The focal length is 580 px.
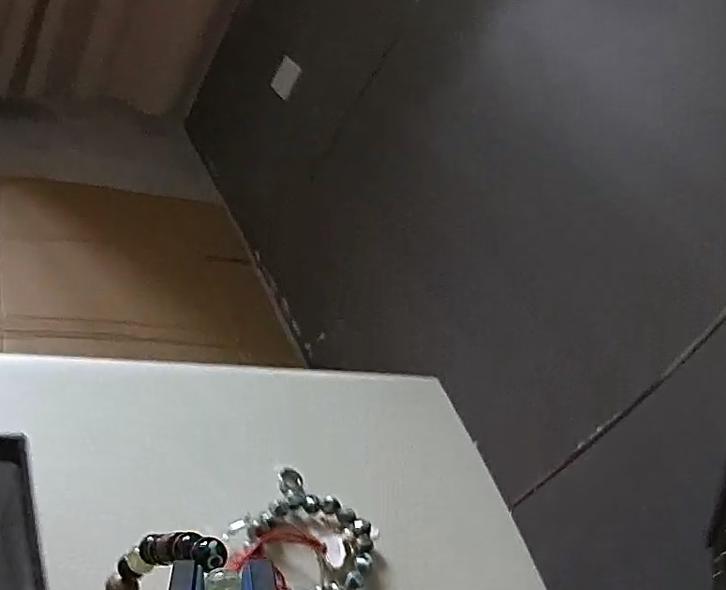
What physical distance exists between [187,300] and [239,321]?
106mm

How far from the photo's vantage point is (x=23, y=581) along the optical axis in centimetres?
13.0

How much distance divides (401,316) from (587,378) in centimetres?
34.1

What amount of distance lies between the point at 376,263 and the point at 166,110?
2.951ft

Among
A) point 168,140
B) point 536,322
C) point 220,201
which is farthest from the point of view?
point 168,140

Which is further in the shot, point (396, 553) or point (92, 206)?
point (92, 206)

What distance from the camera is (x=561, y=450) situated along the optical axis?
68.8 centimetres

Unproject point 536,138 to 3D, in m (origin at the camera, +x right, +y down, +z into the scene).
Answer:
(0.252, -0.229, 0.780)

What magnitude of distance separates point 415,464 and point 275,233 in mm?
936

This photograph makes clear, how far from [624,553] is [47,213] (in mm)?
1132

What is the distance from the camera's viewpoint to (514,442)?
74.1 cm

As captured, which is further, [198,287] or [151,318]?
[198,287]

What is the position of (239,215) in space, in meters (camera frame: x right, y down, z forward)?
(-0.284, -0.192, 1.346)

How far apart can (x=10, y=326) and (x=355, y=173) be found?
0.652 meters

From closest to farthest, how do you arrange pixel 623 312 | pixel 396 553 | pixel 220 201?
1. pixel 396 553
2. pixel 623 312
3. pixel 220 201

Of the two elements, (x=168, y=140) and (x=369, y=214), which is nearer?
(x=369, y=214)

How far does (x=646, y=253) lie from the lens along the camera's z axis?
64.6cm

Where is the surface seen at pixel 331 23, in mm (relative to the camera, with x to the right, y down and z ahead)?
(-35, -589, 1156)

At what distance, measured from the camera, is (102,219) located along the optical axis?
1.094 metres

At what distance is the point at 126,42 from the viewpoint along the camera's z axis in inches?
52.26

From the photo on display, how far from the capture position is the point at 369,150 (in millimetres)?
1033

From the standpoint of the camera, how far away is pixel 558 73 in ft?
2.482

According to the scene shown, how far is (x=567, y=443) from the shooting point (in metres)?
0.685
